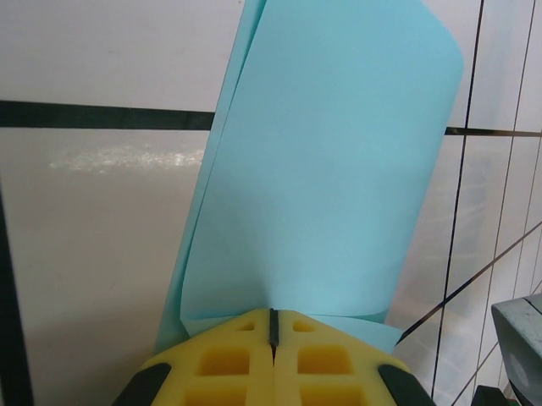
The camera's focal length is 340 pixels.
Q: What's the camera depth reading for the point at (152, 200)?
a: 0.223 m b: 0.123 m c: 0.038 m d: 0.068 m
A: d
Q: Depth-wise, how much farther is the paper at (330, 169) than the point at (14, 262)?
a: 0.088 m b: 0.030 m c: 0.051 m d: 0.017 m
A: c
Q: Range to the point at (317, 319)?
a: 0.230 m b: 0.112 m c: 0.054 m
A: b
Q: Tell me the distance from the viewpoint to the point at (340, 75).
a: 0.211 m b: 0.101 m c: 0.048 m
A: b
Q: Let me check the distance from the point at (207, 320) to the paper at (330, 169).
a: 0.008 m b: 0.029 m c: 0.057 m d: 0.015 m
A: c
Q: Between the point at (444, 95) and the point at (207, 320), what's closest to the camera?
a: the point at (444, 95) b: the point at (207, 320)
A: b
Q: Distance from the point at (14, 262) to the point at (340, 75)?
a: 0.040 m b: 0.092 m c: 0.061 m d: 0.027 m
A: b
